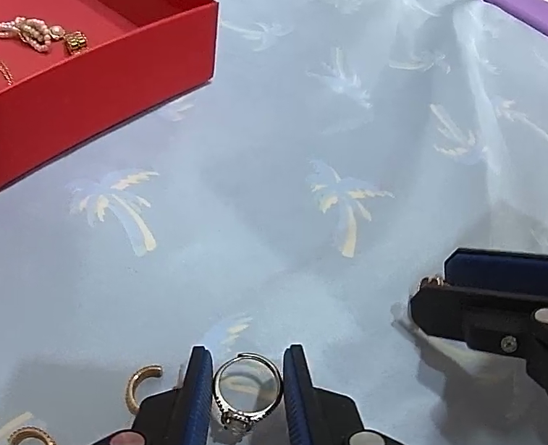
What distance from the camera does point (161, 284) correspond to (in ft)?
0.52

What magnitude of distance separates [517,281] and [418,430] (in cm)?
6.4

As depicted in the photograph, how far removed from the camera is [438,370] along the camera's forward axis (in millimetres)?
142

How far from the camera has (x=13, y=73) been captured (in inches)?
9.26

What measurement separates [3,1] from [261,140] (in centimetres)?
27.3

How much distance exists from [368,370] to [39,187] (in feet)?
0.53

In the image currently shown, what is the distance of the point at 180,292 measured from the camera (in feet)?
0.51

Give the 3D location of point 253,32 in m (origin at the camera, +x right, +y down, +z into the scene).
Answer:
(-0.013, -0.133, 0.293)

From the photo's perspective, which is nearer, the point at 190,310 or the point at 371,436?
the point at 371,436

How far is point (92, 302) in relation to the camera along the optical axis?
149 millimetres

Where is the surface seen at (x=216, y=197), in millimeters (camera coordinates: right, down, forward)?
(-25, -11, 190)

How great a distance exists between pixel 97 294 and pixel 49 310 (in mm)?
19

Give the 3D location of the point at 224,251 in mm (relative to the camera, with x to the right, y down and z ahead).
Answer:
(-19, 11, 171)

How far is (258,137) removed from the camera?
221 mm

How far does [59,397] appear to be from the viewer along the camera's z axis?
0.12m

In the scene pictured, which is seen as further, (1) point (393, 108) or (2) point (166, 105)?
(1) point (393, 108)

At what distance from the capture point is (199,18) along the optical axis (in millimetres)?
206

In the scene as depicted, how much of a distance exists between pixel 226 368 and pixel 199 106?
0.15 meters

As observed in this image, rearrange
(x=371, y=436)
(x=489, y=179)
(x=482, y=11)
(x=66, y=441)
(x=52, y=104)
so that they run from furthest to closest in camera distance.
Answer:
(x=482, y=11) > (x=489, y=179) > (x=52, y=104) > (x=66, y=441) > (x=371, y=436)

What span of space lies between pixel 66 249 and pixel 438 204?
0.541ft

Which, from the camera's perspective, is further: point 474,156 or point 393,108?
point 393,108

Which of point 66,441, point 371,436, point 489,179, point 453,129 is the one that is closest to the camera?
point 371,436

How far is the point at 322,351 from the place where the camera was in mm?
145
